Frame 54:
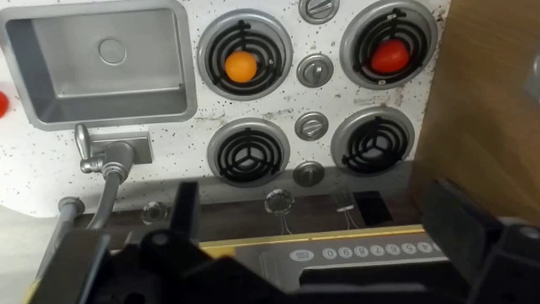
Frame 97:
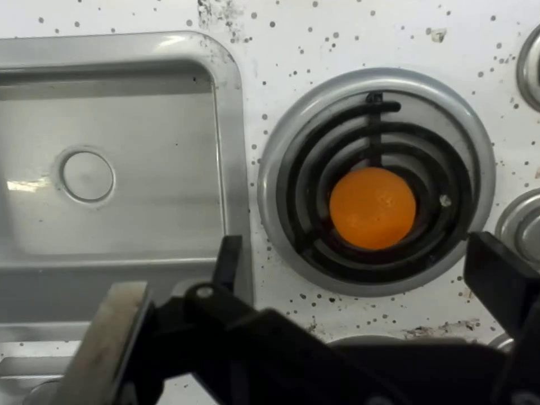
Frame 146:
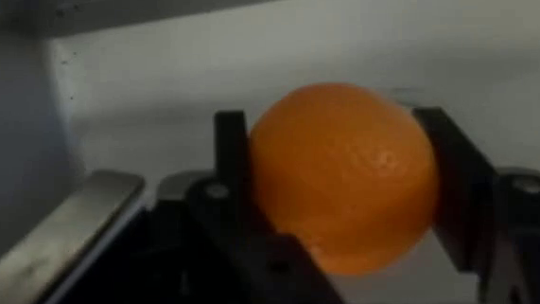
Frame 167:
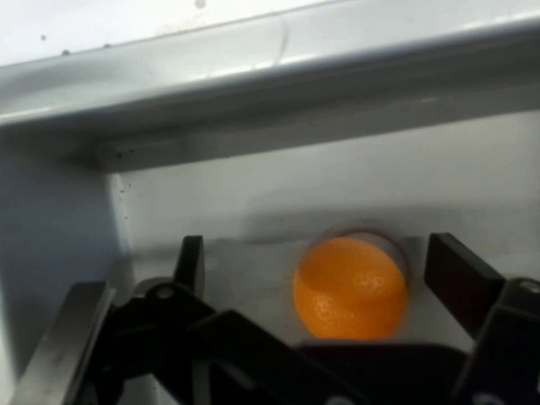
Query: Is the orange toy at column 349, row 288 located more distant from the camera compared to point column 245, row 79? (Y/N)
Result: Y
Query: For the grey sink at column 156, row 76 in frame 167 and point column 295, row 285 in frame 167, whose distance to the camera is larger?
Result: point column 295, row 285 in frame 167
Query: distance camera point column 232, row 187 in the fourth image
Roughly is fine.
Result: around 18 cm
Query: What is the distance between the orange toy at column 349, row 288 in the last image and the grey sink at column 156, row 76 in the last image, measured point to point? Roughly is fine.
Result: around 9 cm
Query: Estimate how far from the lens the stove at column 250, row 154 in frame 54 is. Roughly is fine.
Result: around 66 cm
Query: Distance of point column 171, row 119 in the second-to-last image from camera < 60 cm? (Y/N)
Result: Y
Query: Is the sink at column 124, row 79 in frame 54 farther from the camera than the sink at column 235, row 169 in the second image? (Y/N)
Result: Y
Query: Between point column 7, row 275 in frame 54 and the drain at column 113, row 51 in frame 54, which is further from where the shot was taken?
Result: point column 7, row 275 in frame 54
